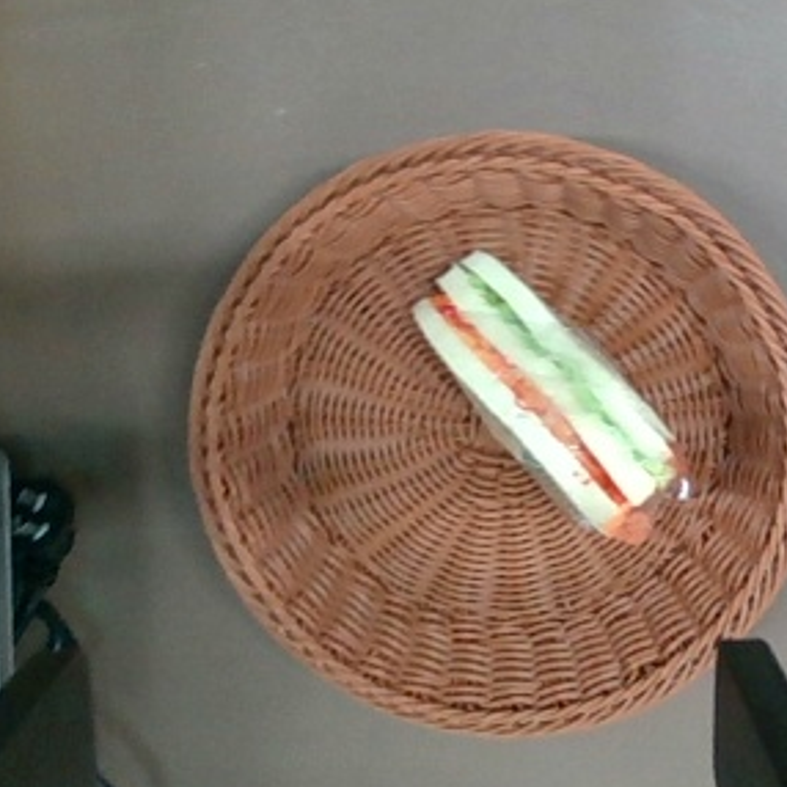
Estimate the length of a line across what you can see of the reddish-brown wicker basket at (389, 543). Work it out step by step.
Physical size ≈ 28.9 cm
Opposite edges: (504, 133), (504, 733)
Size in the image = 733 − 133 = 600 px
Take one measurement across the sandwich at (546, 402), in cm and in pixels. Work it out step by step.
Physical size ≈ 5.6 cm
Opposite edges: (505, 442), (599, 354)
Size in the image = √((599 − 505)² + (442 − 354)²) = 129 px
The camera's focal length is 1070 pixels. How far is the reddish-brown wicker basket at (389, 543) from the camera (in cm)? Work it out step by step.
Depth = focal length × physical size / size in the image = 1070 × 28.9 / 600 = 51.5 cm
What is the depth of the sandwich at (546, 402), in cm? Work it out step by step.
Depth = focal length × physical size / size in the image = 1070 × 5.6 / 129 = 46.4 cm
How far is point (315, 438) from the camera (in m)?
0.541
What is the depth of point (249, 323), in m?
0.492
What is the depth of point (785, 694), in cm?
12.9
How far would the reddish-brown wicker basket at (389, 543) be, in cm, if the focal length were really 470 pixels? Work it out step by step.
Depth = focal length × physical size / size in the image = 470 × 28.9 / 600 = 22.6 cm
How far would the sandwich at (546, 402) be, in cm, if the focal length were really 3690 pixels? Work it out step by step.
Depth = focal length × physical size / size in the image = 3690 × 5.6 / 129 = 160.2 cm
